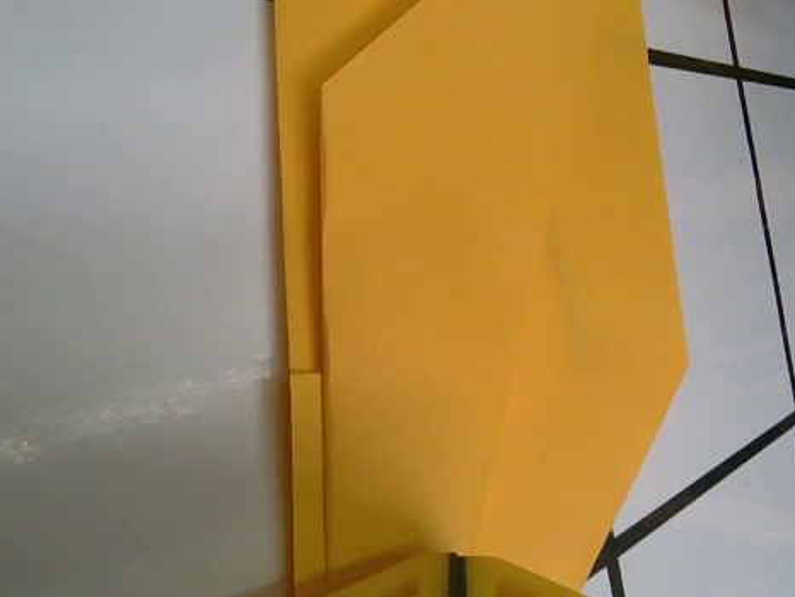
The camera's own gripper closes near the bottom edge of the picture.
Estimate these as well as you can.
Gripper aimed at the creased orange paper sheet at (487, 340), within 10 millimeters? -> no
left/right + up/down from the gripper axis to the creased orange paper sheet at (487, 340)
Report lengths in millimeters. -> 5 millimeters to the right, then 26 millimeters up
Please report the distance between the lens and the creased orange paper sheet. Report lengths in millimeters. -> 106 millimeters
